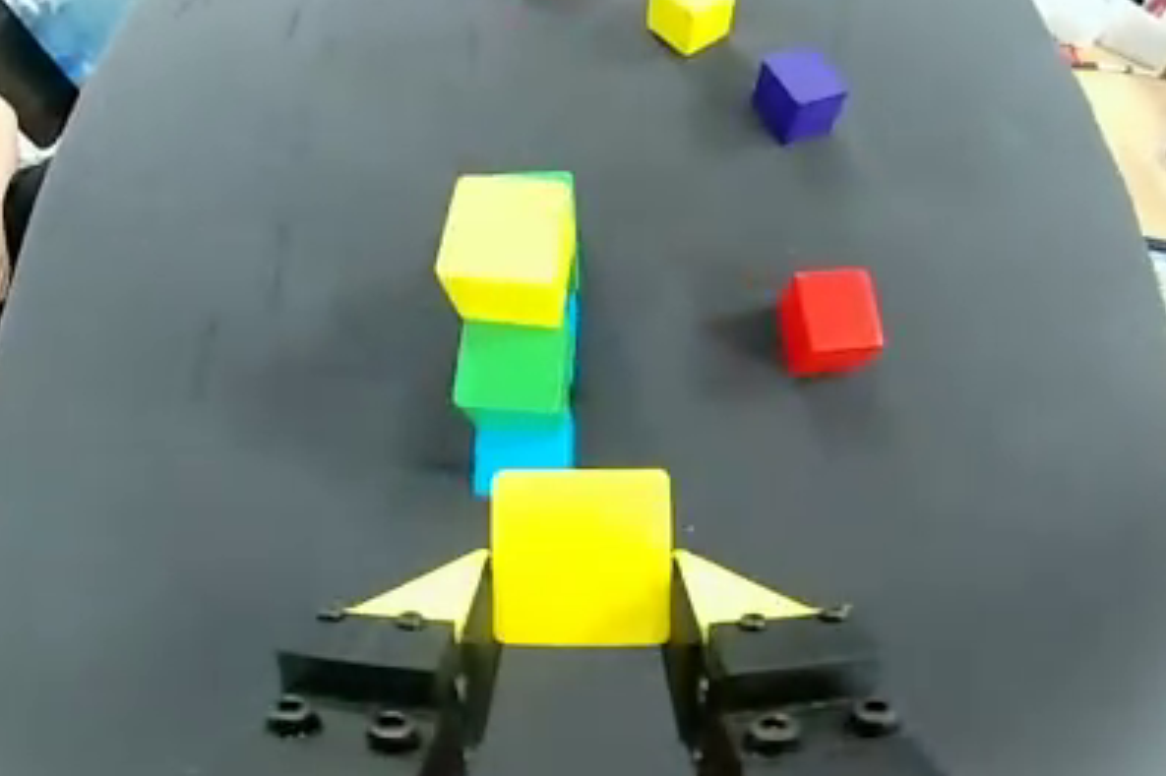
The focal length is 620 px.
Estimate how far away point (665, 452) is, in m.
0.224
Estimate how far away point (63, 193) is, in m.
0.288
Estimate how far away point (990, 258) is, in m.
0.248
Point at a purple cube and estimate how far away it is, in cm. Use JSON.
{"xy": [798, 89], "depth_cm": 24.6}
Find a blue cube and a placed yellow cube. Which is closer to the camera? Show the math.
Blue cube: at (509, 444), depth: about 19.5 cm
Placed yellow cube: at (503, 267), depth: about 15.3 cm
Depths: 15.3 < 19.5
Closer: placed yellow cube
